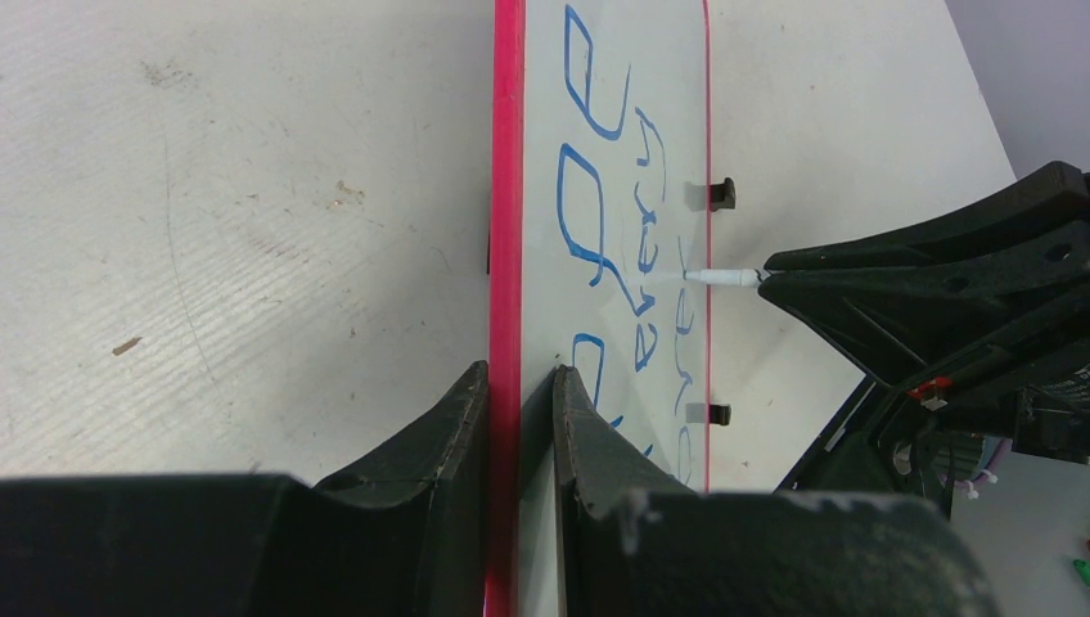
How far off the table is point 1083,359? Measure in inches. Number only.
8.3
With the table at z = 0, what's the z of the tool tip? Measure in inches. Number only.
6.9
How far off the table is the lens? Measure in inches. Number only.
12.3
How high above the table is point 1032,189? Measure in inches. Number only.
7.7
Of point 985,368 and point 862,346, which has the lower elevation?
point 862,346
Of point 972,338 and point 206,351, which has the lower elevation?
point 206,351
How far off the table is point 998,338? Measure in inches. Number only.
7.5
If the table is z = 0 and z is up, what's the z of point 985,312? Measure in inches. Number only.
7.4
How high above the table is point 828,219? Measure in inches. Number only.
0.0
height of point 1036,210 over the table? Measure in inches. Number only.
7.8
